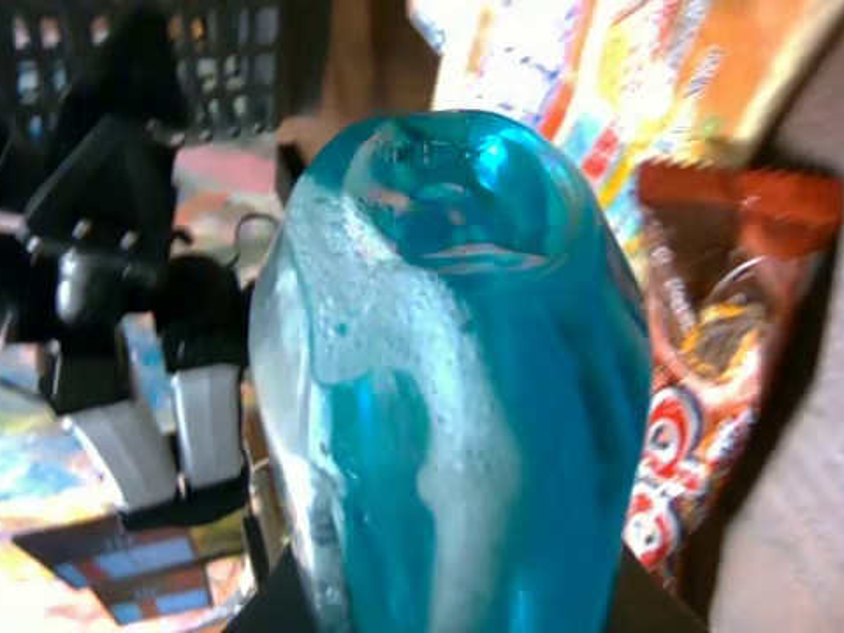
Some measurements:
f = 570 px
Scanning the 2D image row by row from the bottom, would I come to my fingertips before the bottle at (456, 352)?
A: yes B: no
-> A
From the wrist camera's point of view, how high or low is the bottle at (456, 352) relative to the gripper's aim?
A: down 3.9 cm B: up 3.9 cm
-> B
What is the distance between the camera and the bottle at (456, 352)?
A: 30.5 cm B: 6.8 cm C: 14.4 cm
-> B
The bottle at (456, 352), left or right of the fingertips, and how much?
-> Right 0.3 cm
